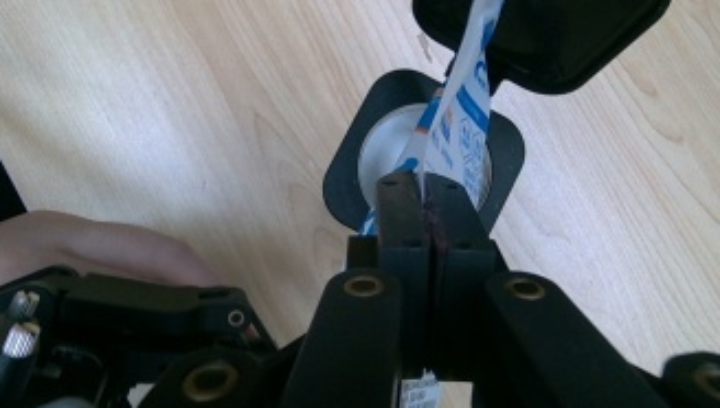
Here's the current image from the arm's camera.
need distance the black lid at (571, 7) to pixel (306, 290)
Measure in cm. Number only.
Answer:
19.8
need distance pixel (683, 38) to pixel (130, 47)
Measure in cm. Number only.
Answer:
34.0
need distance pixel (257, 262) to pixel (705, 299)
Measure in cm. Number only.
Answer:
27.3
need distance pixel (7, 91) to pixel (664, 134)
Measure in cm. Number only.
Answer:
39.3
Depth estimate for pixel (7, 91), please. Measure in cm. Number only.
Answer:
27.9
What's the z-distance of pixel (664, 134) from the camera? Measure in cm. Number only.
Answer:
28.9
